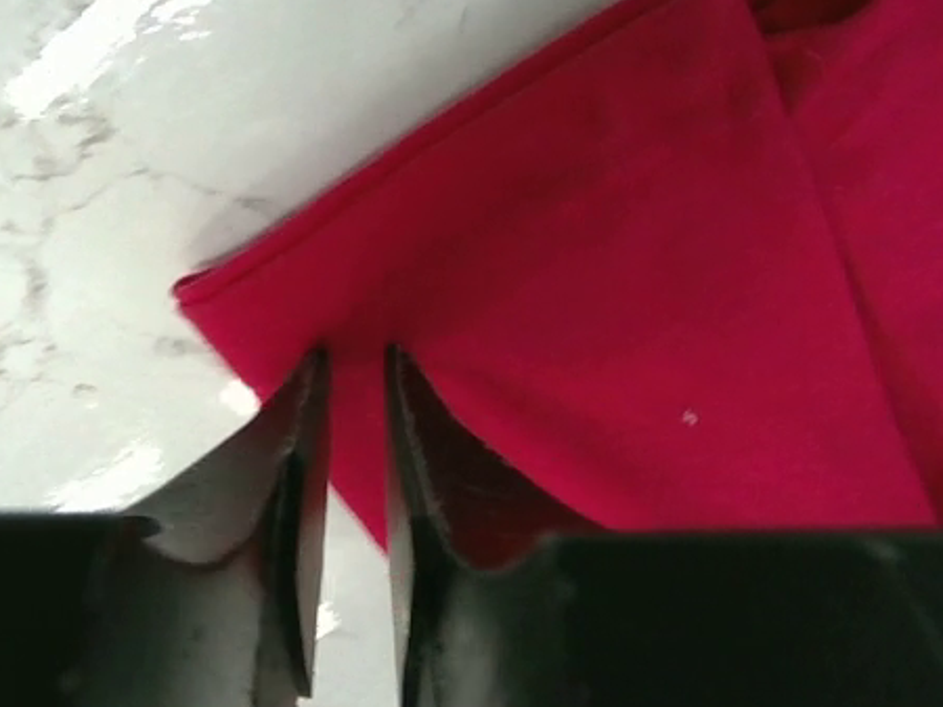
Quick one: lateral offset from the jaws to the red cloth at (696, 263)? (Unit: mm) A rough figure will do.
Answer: Right 59 mm
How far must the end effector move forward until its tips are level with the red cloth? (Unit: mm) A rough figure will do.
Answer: 9 mm
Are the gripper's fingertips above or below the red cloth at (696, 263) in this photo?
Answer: Below
